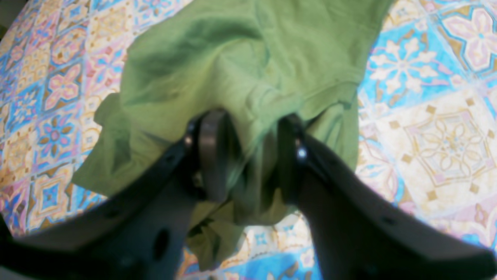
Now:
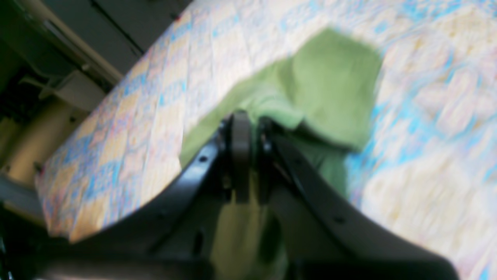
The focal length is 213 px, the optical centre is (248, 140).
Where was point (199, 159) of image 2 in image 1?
on the gripper
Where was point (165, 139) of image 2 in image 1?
[108, 57]
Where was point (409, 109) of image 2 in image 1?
[434, 38]
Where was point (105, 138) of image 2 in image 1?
[17, 52]
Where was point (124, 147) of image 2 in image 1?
[46, 65]
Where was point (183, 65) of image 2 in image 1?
out of view
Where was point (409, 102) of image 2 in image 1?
[435, 28]
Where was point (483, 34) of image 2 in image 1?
out of view
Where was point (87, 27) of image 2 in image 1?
out of view
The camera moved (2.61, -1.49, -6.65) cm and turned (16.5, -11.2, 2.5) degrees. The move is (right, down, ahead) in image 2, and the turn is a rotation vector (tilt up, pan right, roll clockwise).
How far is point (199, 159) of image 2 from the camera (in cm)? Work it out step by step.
Match in image 1: it moves with the camera, so can't triangulate
Depth by eye ≈ 8.3 cm
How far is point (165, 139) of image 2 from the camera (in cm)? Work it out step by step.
Match in image 1: (108, 57)
Lens distortion: small
Without the rotation = (108, 57) rotated by (-16.5, 11.2, -2.5) degrees = (166, 131)
Parallax in y = 131 - 139 = -8 px, too small to triangulate
Depth by eye ≈ 45.2 cm
